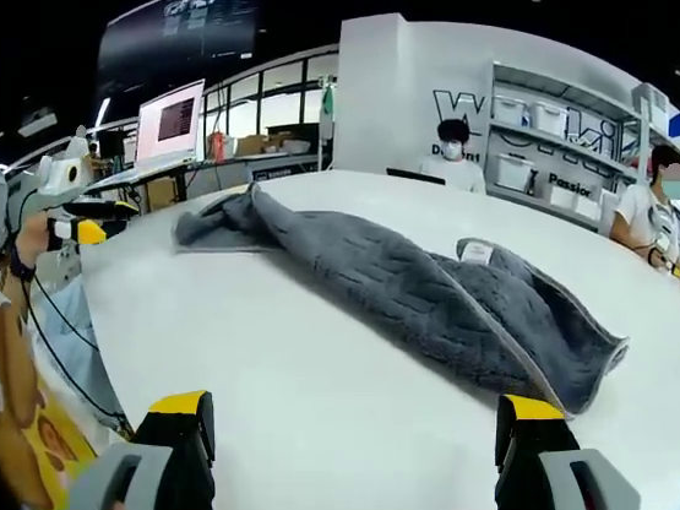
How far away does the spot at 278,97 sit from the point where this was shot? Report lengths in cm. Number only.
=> 399.4
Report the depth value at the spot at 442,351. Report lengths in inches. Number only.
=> 6.6
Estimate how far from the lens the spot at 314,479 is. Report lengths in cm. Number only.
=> 9.8
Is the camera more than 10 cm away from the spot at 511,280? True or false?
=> true
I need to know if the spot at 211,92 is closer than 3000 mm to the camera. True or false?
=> false
